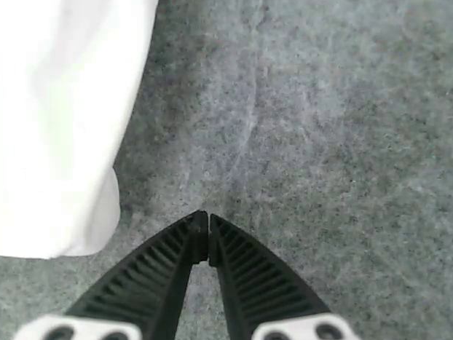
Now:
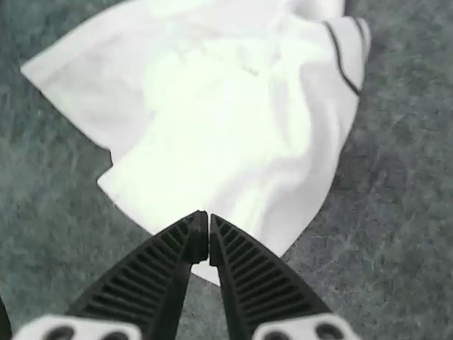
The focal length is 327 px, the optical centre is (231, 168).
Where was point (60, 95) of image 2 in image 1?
out of view
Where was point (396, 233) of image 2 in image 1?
[317, 76]
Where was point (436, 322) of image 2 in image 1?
[445, 178]
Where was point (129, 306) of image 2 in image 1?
on the gripper
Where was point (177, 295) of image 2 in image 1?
on the gripper
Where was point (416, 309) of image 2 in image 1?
[404, 171]
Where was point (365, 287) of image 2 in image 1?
[310, 174]
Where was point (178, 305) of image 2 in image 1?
on the gripper
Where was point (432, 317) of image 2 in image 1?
[435, 173]
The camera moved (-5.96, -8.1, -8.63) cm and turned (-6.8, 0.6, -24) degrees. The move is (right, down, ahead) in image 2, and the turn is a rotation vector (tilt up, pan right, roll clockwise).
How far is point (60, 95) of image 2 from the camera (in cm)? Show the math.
Match in image 1: out of view, so can't triangulate
Depth ≈ 23.1 cm
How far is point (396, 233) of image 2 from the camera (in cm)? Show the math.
Match in image 1: (317, 76)
Lens distortion: small
With the camera's turn undone = (317, 76) rotated by (6.8, -0.6, 24) degrees = (355, 78)
Disparity in y = 78 - 233 = -155 px
Pixels from centre = 78 - 168 = -90 px
Depth = (focal length * move down - pixels from centre * move ahead) / disparity = (327 * (-8.1) - (-90) * (-8.63)) / (-155) = (-2648.7 - 776.7) / (-155) = -3425.4 / (-155) = 22.1 cm
